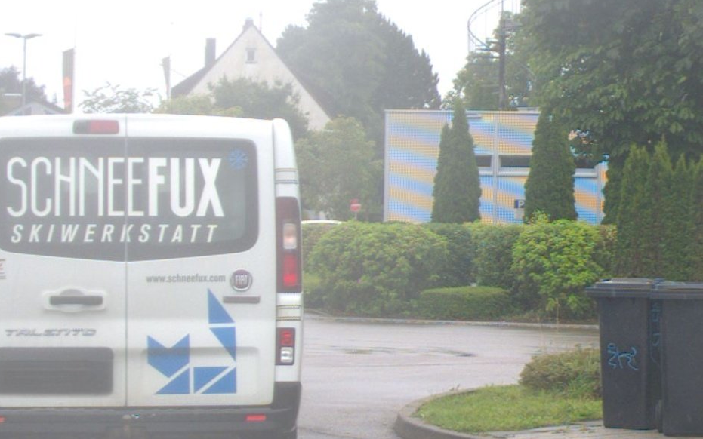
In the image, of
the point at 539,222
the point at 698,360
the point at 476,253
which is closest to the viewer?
the point at 698,360

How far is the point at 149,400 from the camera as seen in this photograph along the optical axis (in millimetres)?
12898

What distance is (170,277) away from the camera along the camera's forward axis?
1293cm

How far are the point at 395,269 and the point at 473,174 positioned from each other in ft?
36.9

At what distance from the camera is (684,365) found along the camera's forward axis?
15.5 m

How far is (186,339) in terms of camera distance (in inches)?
508

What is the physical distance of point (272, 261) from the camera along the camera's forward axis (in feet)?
42.6

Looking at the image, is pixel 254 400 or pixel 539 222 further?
pixel 539 222

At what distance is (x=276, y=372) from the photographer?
13.0 metres

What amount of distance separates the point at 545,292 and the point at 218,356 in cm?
3389

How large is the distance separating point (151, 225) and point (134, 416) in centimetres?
95

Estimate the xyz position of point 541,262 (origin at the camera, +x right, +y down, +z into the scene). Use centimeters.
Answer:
(331, 74, 4512)

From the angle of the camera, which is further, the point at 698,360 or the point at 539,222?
the point at 539,222

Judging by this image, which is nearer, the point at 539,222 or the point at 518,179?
the point at 539,222

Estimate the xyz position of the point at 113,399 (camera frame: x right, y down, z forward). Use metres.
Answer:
(-1.18, 0.89, 12.84)

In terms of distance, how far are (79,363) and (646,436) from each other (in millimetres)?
4188

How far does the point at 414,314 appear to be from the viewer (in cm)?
4589

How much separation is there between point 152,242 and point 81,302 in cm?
47

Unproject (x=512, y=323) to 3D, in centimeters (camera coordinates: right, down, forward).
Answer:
(282, 182, 4526)

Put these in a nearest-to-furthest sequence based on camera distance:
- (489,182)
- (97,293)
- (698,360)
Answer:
1. (97,293)
2. (698,360)
3. (489,182)

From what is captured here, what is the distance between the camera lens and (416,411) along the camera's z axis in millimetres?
18929

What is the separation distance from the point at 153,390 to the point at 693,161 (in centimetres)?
3184

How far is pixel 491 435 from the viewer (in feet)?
52.0
